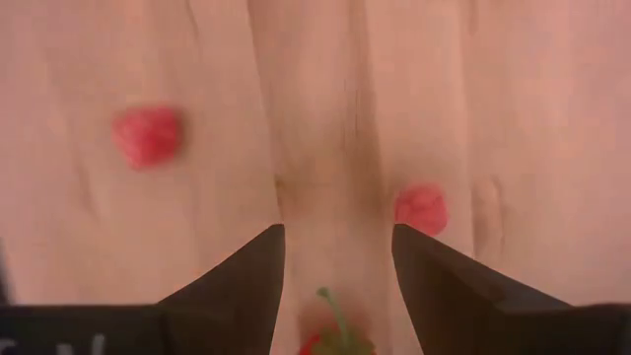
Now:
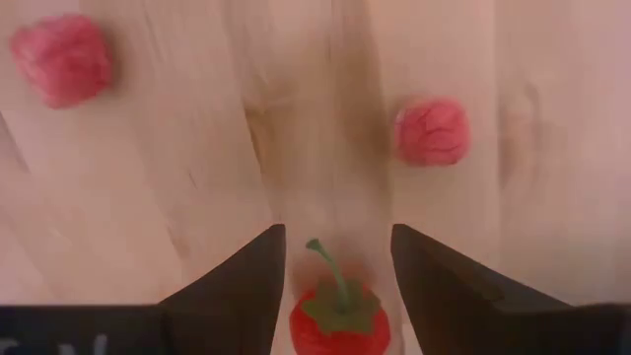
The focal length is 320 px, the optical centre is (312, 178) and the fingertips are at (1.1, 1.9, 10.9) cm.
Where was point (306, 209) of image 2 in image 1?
[317, 261]
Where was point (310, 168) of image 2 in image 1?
[323, 229]
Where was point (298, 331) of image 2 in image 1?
out of view
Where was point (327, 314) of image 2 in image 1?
[331, 352]
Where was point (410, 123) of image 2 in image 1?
[404, 202]
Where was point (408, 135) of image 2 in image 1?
[402, 210]
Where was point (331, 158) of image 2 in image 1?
[341, 222]
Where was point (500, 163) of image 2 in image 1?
[475, 236]
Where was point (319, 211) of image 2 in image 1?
[329, 264]
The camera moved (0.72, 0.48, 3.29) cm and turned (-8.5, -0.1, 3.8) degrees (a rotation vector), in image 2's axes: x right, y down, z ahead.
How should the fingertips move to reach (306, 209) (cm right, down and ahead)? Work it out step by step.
Same point in image 1: (317, 261)
Lens distortion: small
With the camera's turn undone = (317, 261) rotated by (8.5, 0.1, -3.8) degrees = (321, 211)
Disparity in x = 321 - 306 = 15 px
Pixels from centre = 321 - 312 = 9 px
Depth = (focal length * move right - pixels from centre * move ahead) / disparity = (320 * 0.72 - 9 * 3.29) / 15 = (230.4 - 29.61) / 15 = 200.79 / 15 = 13.4 cm
Right of the camera = (x - centre x) * depth / focal length = (306 - 312) * 13.4 / 320 = -0.3 cm
Down from the camera = (y - centre y) * depth / focal length = (209 - 178) * 13.4 / 320 = 1.3 cm
Offset = (right, down, depth) - fingertips = (-0.3, 1.3, 13.4) - (1.1, 1.9, 10.9) = (-1.4, -0.6, 2.5) cm
Between the fingers? no
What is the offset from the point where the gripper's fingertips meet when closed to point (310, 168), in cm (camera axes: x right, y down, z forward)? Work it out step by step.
Same point in image 1: (323, 229)
Lens distortion: small
With the camera's turn undone = (323, 229) rotated by (8.5, 0.1, -3.8) degrees = (325, 180)
Disparity in x = 325 - 310 = 15 px
Pixels from centre = 325 - 312 = 13 px
Depth = (focal length * move right - pixels from centre * move ahead) / disparity = (320 * 0.72 - 13 * 3.29) / 15 = (230.4 - 42.77) / 15 = 187.63 / 15 = 12.5 cm
Right of the camera = (x - centre x) * depth / focal length = (310 - 312) * 12.5 / 320 = -0.1 cm
Down from the camera = (y - centre y) * depth / focal length = (168 - 178) * 12.5 / 320 = -0.4 cm
Offset = (right, down, depth) - fingertips = (-0.1, -0.4, 12.5) - (1.1, 1.9, 10.9) = (-1.2, -2.3, 1.6) cm
Between the fingers? no
